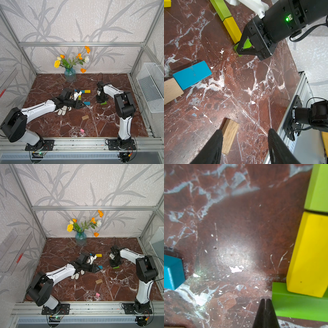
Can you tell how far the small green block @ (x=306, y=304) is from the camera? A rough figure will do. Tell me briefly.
Roughly 8 cm.

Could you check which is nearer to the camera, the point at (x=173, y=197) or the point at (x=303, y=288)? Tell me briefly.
The point at (x=303, y=288) sits closer.

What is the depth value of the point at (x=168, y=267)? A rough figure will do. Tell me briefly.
Close to 11 cm.

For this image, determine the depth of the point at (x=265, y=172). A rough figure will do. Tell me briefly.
Roughly 6 cm.

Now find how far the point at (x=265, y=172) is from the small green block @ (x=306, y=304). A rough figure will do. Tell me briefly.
Close to 10 cm.

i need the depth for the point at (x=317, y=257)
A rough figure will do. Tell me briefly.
Looks like 6 cm.

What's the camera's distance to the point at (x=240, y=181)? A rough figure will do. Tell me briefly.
I'd say 7 cm.

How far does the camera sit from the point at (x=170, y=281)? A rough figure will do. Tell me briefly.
Roughly 11 cm from the viewpoint.

